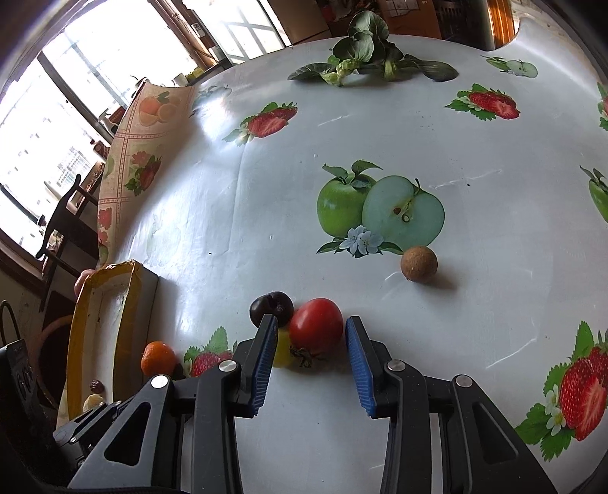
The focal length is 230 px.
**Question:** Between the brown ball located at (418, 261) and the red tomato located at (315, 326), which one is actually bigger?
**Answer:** The red tomato

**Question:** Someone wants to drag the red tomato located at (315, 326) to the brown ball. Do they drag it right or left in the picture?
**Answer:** Right

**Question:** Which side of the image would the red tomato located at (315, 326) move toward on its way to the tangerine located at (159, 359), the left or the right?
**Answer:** Left

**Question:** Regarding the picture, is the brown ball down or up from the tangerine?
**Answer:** Up

